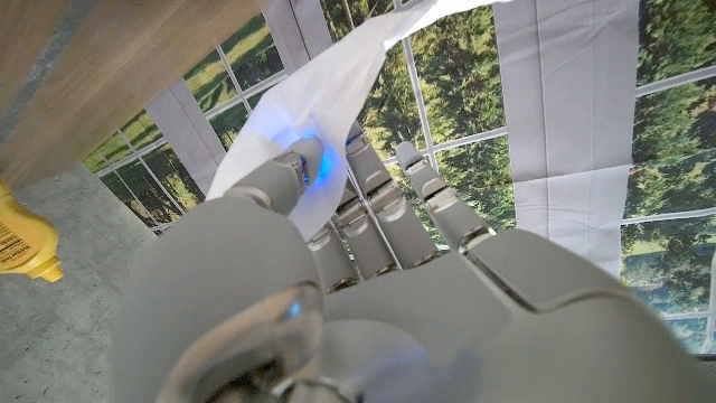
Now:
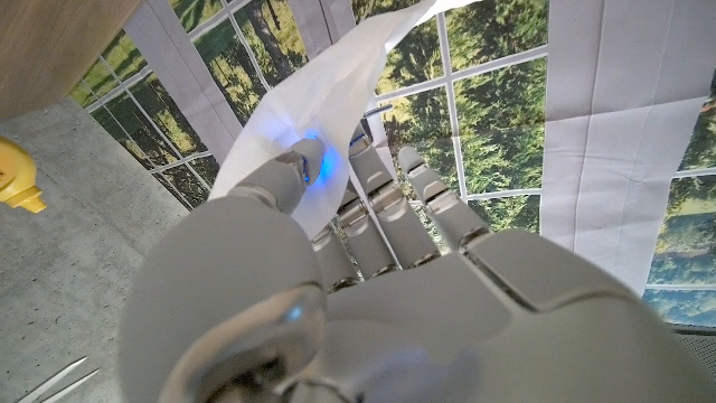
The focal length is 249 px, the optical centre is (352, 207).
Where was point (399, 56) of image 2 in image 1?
[389, 133]
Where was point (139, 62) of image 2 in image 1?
[155, 134]
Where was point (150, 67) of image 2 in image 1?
[165, 139]
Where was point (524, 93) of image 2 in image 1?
[492, 161]
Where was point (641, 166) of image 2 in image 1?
[594, 216]
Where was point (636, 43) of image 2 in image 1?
[571, 126]
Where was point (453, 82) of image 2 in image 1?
[435, 152]
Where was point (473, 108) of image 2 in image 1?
[453, 172]
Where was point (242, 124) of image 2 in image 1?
hidden
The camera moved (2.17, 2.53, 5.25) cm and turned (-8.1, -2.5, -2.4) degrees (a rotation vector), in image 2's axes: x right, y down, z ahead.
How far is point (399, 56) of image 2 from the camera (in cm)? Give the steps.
Same point in image 1: (389, 133)
Lens distortion: small, but non-square pixels can throw off triangulation
Depth ≈ 37.0 cm
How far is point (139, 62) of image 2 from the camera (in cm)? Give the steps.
Same point in image 1: (155, 134)
Lens distortion: small, but non-square pixels can throw off triangulation
Depth ≈ 55.9 cm
